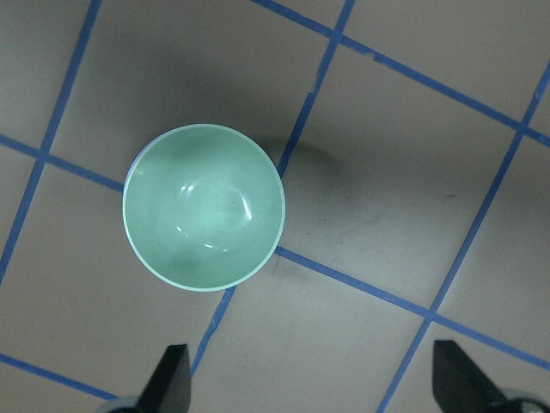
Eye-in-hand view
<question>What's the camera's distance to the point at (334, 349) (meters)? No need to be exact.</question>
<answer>0.48 m</answer>
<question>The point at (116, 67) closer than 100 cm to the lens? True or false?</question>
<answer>true</answer>
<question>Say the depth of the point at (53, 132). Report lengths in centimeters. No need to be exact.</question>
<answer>42 cm</answer>
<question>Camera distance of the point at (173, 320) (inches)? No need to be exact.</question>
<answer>18 in</answer>
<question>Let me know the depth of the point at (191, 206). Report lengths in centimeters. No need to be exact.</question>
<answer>43 cm</answer>
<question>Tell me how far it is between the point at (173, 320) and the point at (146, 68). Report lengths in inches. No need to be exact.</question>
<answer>11 in</answer>
